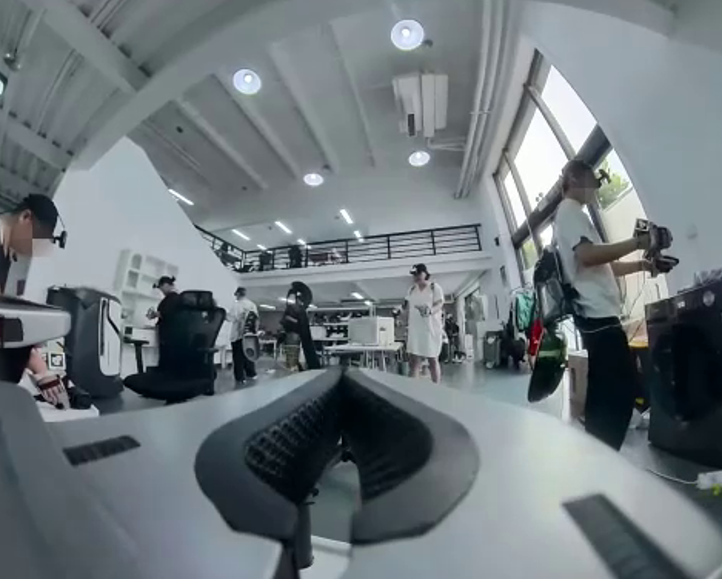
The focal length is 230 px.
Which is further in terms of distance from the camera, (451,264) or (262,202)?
(262,202)

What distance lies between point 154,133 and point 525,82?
367.49 inches

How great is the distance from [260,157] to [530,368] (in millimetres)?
9092

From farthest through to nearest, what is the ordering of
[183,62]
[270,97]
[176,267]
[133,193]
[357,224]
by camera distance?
[357,224] > [270,97] > [176,267] > [133,193] > [183,62]

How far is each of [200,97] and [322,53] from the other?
134.47 inches

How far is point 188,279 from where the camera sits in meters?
3.953

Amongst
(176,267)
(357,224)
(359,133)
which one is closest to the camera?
(176,267)

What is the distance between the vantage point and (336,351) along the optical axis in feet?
5.818

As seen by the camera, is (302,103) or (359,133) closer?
(302,103)

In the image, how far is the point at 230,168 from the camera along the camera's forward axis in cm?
642.5

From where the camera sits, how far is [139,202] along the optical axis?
9.039 ft

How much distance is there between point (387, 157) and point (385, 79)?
2.593 metres

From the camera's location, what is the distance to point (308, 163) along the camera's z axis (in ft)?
23.300

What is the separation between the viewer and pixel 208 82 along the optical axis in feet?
11.928

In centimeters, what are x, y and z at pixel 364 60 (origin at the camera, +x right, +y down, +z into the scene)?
(16.7, -486.3, 360.2)

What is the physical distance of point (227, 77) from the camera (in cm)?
372.3

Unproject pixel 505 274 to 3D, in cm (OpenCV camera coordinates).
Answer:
(349.1, -26.8, 521.1)

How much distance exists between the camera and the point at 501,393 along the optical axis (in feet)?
9.418

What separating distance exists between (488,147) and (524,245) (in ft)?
8.108

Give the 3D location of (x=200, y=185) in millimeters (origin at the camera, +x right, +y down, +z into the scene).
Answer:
(-6020, -3763, 7019)

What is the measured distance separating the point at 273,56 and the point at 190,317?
560.0 cm

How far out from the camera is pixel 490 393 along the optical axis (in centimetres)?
296.7

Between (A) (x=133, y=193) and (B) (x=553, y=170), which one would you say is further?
(B) (x=553, y=170)
